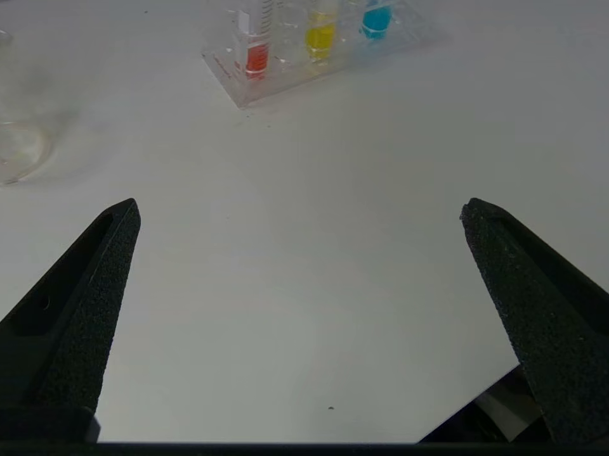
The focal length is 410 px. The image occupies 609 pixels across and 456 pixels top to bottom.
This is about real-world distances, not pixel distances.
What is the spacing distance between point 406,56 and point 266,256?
298mm

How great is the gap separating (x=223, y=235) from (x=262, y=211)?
40 millimetres

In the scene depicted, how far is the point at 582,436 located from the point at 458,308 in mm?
269

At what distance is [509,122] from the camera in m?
0.445

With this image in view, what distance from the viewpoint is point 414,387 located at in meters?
0.301

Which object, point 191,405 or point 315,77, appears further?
point 315,77

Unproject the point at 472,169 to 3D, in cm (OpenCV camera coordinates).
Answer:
(16.0, -5.6, 40.6)

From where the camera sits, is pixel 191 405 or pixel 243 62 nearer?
pixel 191 405

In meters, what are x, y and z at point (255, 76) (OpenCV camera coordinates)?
(-0.049, -0.151, 0.404)

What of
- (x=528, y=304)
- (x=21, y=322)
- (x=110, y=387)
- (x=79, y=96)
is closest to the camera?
(x=21, y=322)

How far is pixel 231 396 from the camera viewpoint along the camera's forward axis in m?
0.277

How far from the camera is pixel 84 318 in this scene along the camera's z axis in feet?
0.260

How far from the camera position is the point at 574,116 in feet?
1.523

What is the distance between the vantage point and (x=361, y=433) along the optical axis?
0.280 m

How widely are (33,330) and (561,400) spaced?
0.330 ft

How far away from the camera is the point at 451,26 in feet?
1.668

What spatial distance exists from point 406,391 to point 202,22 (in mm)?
421

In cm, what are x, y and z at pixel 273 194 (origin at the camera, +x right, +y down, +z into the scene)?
(-2.8, -3.0, 35.8)

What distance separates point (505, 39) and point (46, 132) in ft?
1.708

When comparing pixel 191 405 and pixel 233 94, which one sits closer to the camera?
pixel 191 405

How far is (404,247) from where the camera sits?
354 millimetres

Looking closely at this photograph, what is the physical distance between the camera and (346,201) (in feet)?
1.202

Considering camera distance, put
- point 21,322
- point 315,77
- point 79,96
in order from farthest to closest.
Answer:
1. point 315,77
2. point 79,96
3. point 21,322
